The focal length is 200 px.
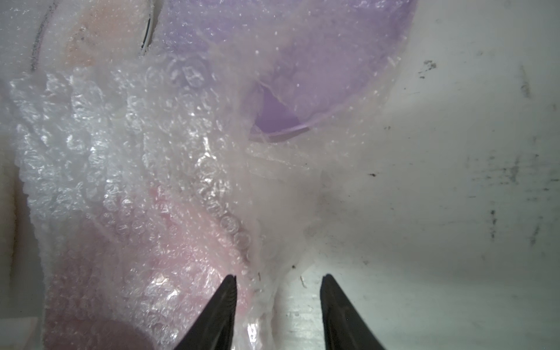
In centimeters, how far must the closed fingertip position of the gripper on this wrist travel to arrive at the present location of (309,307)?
6.7

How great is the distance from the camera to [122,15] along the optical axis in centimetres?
21.9

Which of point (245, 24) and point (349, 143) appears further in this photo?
point (245, 24)

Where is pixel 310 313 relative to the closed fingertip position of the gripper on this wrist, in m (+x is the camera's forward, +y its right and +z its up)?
(0.047, 0.023, -0.044)

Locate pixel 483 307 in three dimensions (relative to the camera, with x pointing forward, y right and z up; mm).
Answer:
(118, 124, -75)

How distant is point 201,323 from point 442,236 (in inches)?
5.77

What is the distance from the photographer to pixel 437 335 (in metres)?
0.122

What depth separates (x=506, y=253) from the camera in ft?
0.389

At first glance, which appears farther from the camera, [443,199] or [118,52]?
[118,52]

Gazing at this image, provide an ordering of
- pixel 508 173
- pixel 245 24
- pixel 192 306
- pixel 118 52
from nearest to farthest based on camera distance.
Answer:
pixel 508 173 < pixel 192 306 < pixel 245 24 < pixel 118 52

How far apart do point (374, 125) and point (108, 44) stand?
0.952 feet

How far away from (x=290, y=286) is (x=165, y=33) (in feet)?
0.790

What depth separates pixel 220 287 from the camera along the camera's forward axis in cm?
8.3

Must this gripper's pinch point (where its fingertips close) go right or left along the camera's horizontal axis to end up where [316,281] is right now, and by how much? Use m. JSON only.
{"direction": "right", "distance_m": 0.028}

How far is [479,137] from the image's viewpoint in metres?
0.129

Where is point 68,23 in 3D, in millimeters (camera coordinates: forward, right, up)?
(236, -253, 169)

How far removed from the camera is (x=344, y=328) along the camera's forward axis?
0.064 m

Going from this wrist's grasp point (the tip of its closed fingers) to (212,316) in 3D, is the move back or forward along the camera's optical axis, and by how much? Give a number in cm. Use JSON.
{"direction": "back", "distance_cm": 2.7}

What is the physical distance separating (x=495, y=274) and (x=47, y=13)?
0.492m

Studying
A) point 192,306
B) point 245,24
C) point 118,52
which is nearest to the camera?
point 192,306

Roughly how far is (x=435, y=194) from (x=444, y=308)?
6.6 centimetres

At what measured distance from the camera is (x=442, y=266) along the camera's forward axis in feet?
0.413

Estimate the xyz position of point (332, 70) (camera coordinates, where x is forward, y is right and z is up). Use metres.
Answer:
(0.158, 0.044, 0.077)

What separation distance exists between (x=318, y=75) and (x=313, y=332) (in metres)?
0.182

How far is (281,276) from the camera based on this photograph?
150 millimetres

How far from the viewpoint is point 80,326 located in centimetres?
15.8
